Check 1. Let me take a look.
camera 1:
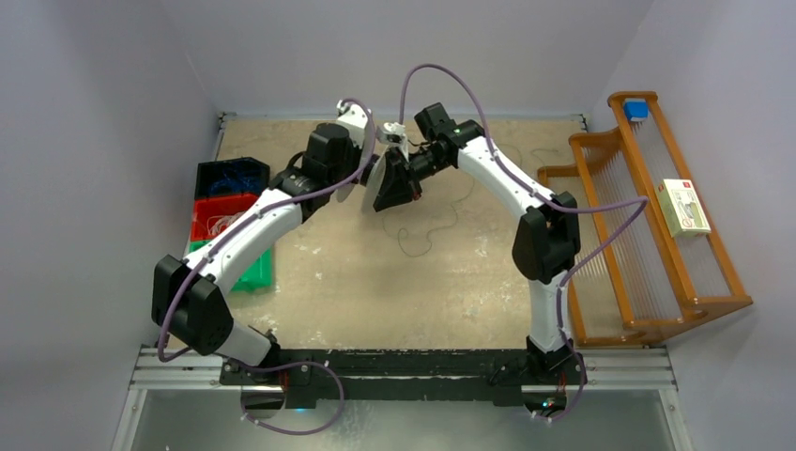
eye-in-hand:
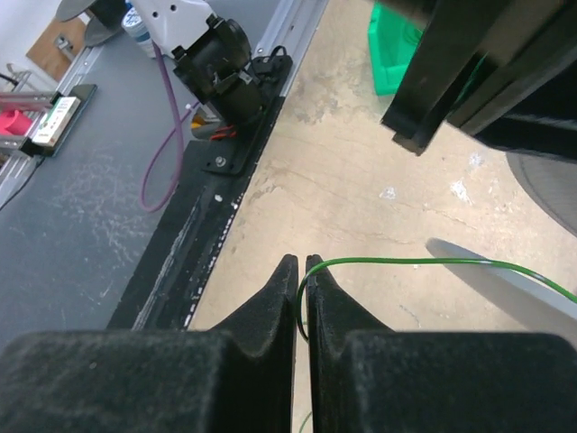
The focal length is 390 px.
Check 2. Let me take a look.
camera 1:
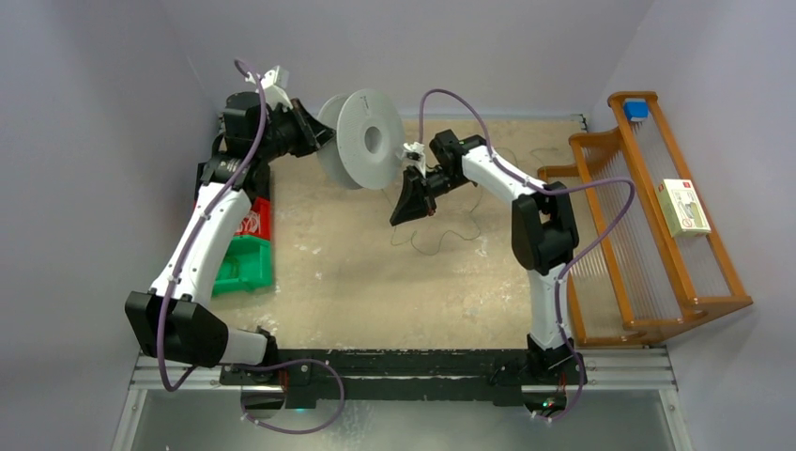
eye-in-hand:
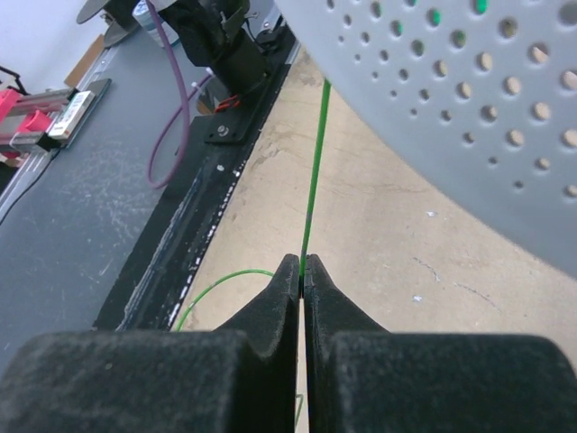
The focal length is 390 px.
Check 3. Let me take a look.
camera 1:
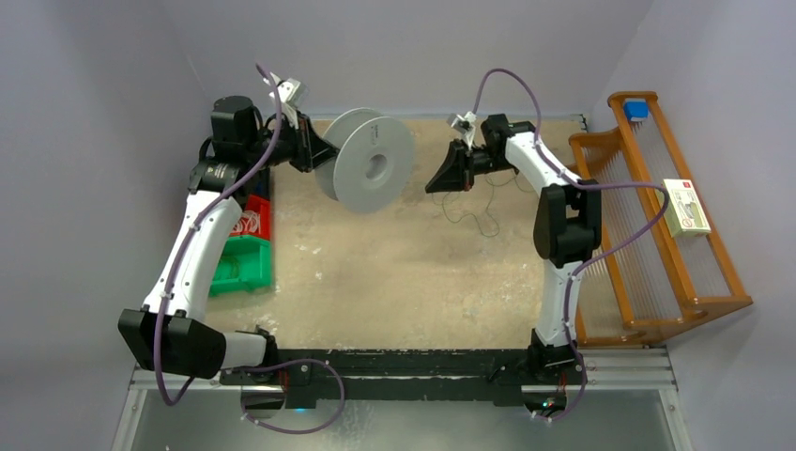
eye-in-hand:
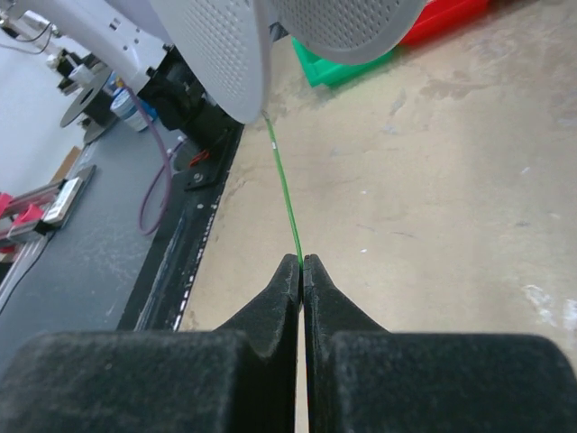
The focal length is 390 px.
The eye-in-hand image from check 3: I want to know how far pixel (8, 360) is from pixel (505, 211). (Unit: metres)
Roughly 0.75 m in a straight line.

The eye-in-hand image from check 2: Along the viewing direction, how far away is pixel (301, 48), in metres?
0.52 m.

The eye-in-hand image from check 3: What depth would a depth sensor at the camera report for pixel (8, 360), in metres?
I'd estimate 0.64 m.

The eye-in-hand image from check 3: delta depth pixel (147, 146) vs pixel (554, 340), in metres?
Roughly 0.55 m farther from the camera.

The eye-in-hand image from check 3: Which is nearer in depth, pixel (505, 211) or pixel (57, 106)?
Pixel (505, 211), it seems.

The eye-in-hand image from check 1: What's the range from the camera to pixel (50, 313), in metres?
I'd say 0.54 m.

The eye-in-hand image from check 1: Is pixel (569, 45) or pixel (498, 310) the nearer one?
Pixel (569, 45) is in front.

